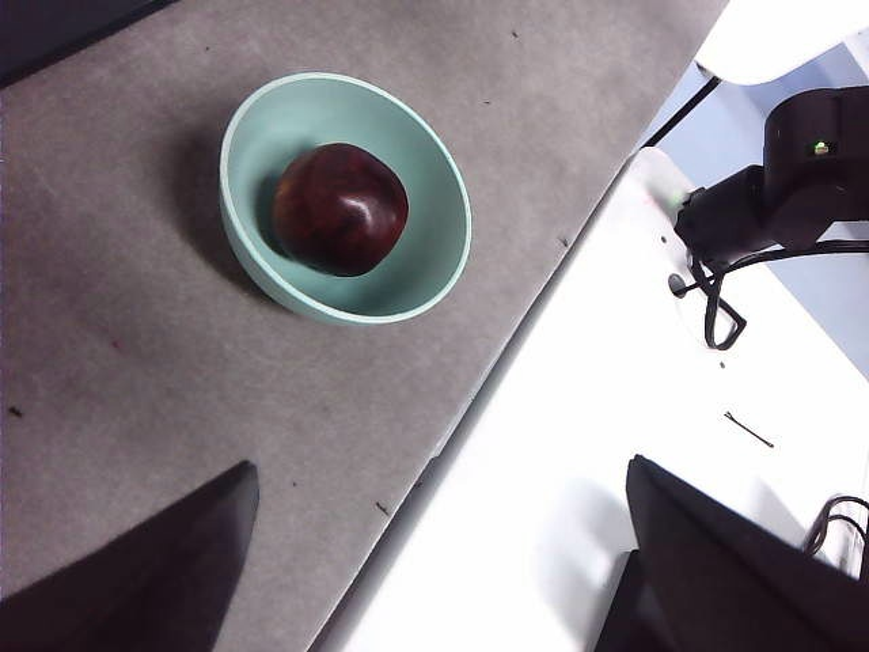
is the plum thinner than 1.2 in across
no
What distance separates the plum from the camera?
11 in
Give me the depth of the bowl.
13 in
